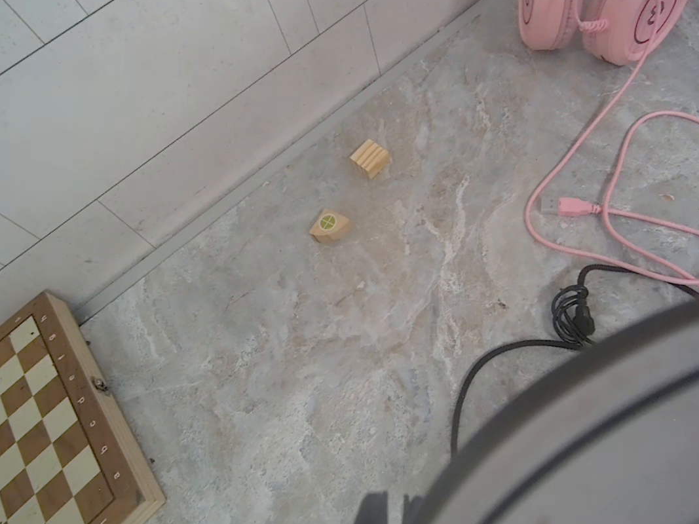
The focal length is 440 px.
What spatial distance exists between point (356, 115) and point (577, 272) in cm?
28.9

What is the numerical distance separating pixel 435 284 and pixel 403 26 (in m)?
0.32

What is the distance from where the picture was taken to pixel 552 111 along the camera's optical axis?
44.1cm

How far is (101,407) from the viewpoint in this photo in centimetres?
39.7

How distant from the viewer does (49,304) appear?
1.514 feet

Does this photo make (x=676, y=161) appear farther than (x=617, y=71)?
No

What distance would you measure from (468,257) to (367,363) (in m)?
0.13

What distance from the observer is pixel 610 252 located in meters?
0.36

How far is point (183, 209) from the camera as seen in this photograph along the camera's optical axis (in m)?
0.51

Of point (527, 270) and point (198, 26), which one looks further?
point (198, 26)

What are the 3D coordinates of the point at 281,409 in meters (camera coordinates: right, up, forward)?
(-0.056, -0.119, 0.383)

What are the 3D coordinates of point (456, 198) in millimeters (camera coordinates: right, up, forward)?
(107, 57, 426)

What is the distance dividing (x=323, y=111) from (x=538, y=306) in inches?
13.00

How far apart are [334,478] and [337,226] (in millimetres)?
209

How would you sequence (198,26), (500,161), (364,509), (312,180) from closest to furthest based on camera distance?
(364,509)
(198,26)
(500,161)
(312,180)

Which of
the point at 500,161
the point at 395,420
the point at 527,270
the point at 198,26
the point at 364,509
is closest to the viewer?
the point at 364,509

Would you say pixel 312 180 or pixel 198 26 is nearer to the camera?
pixel 198 26

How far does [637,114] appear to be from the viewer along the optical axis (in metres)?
0.41

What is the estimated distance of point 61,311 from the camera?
0.47 metres

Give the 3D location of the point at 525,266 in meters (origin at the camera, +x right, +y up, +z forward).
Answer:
(0.158, -0.005, 0.379)

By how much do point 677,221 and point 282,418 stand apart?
37.7cm

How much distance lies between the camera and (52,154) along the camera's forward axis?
0.40m

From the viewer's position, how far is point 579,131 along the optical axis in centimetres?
42.3
